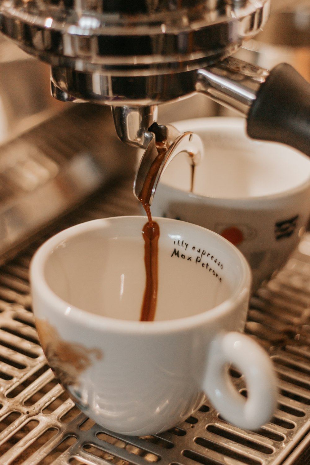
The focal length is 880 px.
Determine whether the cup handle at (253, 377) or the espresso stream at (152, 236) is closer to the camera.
the cup handle
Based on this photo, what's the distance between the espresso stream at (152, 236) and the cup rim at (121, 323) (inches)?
About 2.9 inches.
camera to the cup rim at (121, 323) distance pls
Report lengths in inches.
The camera is 12.5 inches from the cup rim at (121, 323).
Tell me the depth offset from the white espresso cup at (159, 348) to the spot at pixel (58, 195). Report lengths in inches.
The spot at pixel (58, 195) is 7.6 inches farther back.
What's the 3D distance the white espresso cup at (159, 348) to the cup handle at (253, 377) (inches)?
I'd say 1.4 inches.
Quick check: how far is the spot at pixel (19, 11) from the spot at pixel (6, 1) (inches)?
About 0.4 inches, straight-line.
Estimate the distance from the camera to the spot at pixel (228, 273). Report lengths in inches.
Somewhere near 14.1 inches.
